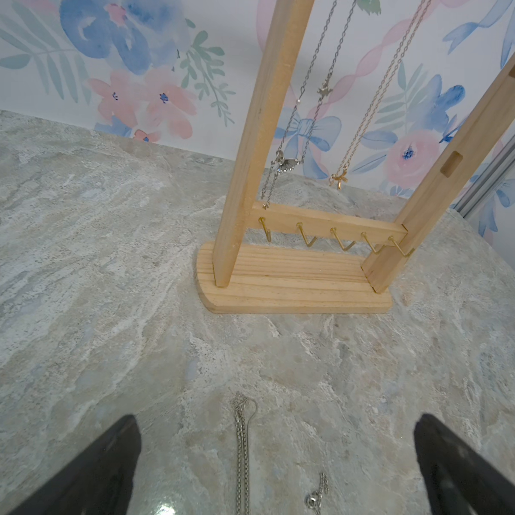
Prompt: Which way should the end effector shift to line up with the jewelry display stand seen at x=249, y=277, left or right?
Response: Left, that's it.

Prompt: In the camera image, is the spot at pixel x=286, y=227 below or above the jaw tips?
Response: The spot at pixel x=286, y=227 appears above the jaw tips in the camera image.

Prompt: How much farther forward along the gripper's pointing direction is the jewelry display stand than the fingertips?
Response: Roughly 211 mm.

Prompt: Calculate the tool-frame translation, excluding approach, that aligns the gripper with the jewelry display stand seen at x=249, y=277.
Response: Go 33 mm to the left and 69 mm down.

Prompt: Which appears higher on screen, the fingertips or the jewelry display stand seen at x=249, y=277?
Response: In the image, the jewelry display stand seen at x=249, y=277 appears higher than the fingertips.

